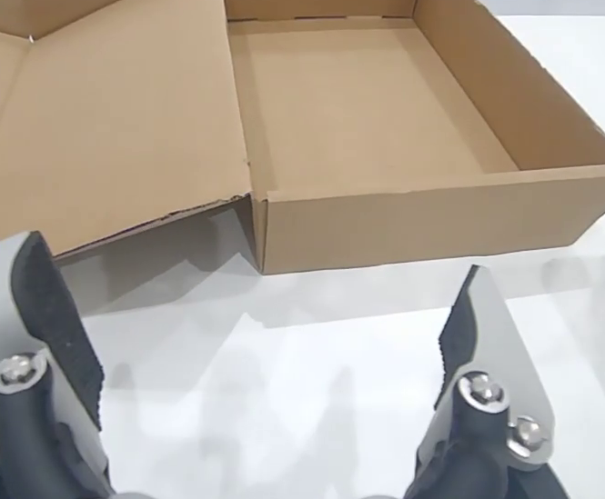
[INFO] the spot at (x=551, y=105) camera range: 32.1 cm
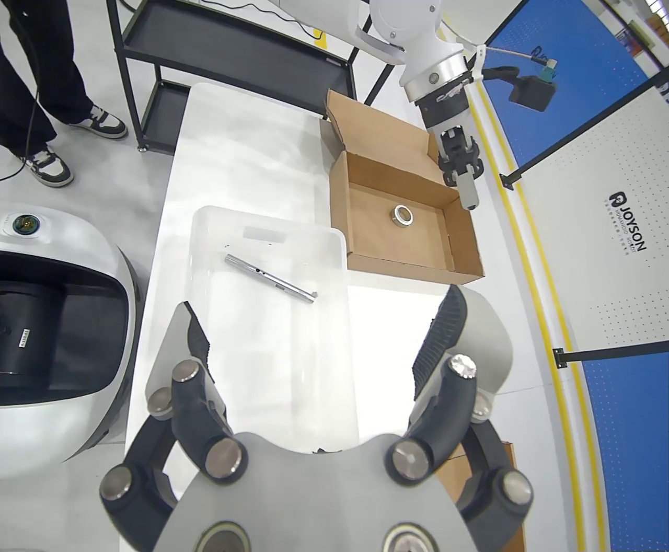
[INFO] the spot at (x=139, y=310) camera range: 59.3 cm
